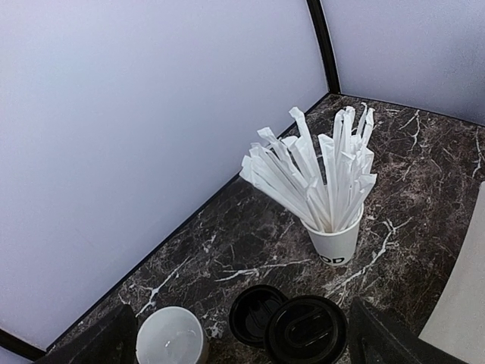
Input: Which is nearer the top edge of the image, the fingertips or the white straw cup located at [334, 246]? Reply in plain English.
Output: The white straw cup located at [334, 246] is closer to the top edge than the fingertips.
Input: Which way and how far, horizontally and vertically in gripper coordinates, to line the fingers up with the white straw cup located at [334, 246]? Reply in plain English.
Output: In the gripper's own frame, pointing the fingers straight at the white straw cup located at [334, 246] calls for a shift of 13 centimeters right and 12 centimeters down.
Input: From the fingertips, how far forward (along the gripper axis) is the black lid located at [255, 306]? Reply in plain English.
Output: The remaining forward travel before the fingers are even with the black lid located at [255, 306] is 18 centimeters.
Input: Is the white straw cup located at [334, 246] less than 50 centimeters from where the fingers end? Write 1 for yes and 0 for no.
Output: 1
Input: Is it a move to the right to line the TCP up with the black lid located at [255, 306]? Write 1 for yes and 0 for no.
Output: 1
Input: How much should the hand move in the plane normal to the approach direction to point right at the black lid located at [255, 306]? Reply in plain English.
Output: Aligning the claw with the black lid located at [255, 306] in gripper coordinates takes 2 centimeters right and 22 centimeters down.
